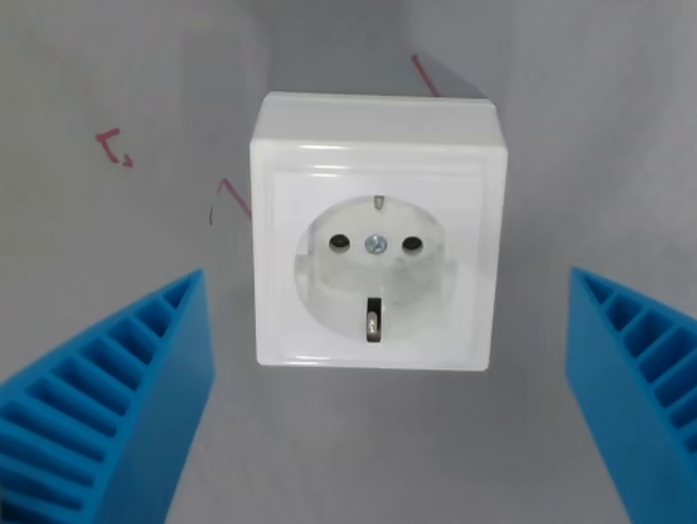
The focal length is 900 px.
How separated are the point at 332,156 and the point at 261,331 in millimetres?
50

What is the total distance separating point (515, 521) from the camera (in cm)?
31.5

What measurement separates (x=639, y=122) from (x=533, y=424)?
0.346 ft

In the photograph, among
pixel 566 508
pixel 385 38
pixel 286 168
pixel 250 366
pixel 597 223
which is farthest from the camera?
pixel 566 508

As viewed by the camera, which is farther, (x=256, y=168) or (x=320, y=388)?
(x=320, y=388)

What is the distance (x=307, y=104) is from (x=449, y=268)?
5.9 centimetres

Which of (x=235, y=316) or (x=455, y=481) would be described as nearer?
(x=235, y=316)

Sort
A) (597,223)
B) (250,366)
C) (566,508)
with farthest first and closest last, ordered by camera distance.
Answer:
(566,508)
(250,366)
(597,223)

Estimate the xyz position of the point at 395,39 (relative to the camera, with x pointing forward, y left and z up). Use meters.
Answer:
(0.248, -0.013, 0.061)

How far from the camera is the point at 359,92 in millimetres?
254

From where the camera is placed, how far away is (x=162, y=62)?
251 mm

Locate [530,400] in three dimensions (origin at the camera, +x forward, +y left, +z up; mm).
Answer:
(295, -60, -46)

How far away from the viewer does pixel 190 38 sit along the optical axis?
249 millimetres

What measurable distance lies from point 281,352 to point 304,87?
0.075 m

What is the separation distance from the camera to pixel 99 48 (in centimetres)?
25.0

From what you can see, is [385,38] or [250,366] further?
[250,366]

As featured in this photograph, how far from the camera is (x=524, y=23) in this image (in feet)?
0.806

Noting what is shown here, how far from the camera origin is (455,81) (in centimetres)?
25.3

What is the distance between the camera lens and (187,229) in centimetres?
27.1

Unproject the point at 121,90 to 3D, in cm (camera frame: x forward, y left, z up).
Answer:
(25.5, 6.2, 4.7)

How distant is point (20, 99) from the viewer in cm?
25.6

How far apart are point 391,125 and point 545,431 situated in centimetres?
12.9
